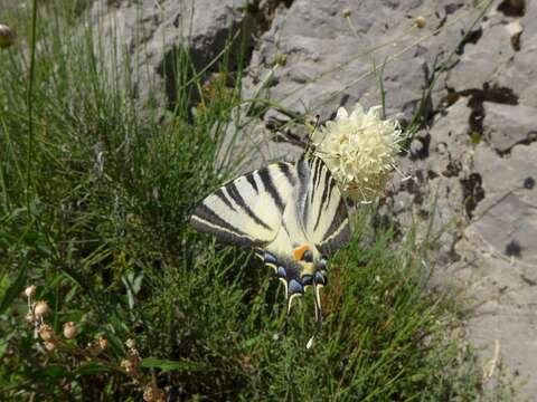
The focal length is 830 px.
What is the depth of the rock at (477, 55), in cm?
38.9
